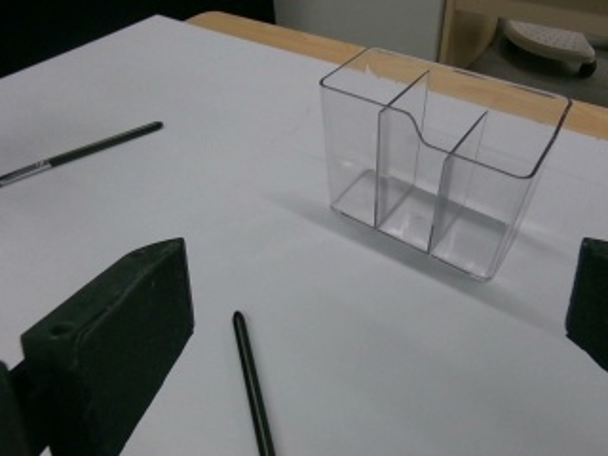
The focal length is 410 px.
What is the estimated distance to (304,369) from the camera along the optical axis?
225mm

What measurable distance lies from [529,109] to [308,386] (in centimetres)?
19.6

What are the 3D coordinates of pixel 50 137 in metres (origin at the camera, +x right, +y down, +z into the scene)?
(-0.240, -0.086, 0.414)

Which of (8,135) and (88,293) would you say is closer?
(88,293)

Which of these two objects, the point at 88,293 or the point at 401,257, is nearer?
the point at 88,293

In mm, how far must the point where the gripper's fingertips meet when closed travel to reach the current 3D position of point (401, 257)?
168

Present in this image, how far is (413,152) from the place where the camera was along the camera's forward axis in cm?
22.2

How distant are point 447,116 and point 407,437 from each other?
19.1 cm

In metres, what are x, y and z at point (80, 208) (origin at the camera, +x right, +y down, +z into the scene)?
(-0.173, -0.016, 0.338)

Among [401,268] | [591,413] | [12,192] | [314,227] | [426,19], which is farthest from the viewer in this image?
[426,19]

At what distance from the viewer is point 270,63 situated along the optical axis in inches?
19.25

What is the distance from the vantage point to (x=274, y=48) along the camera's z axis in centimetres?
52.0

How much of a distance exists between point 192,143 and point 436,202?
243 mm

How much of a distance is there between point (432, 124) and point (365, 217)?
0.08 m

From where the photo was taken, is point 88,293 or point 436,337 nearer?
point 88,293

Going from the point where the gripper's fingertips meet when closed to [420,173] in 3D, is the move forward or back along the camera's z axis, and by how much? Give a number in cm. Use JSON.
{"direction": "forward", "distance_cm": 11.7}

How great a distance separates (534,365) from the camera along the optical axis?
211 mm

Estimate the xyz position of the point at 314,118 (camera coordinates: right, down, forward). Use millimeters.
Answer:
(11, -106, 399)

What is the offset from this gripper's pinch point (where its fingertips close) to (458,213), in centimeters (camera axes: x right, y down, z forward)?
(7.0, -1.7, 11.8)

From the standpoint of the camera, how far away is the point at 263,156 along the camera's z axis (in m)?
0.36

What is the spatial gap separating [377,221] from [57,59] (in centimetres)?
48.6

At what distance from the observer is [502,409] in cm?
19.8

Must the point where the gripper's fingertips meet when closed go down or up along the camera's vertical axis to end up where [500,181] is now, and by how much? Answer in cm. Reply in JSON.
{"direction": "up", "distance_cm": 3.2}

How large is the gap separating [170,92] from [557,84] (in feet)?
5.18

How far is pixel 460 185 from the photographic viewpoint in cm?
21.5

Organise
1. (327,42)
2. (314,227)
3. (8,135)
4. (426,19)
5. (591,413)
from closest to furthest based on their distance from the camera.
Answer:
(591,413) → (314,227) → (8,135) → (327,42) → (426,19)

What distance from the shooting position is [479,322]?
0.762ft
